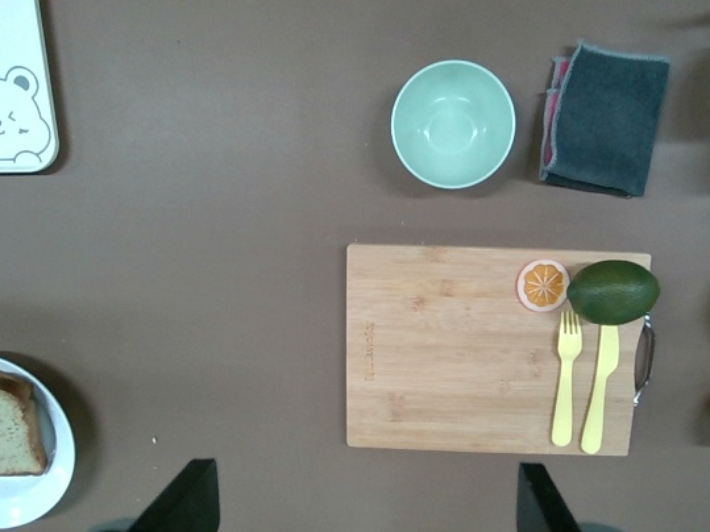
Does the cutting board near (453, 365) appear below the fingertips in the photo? no
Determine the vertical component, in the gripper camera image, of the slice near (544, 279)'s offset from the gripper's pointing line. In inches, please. 1.0 up
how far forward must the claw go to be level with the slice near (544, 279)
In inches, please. 15.3
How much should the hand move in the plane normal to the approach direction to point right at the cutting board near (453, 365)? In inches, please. 2.7 to the right, then 2.9 down
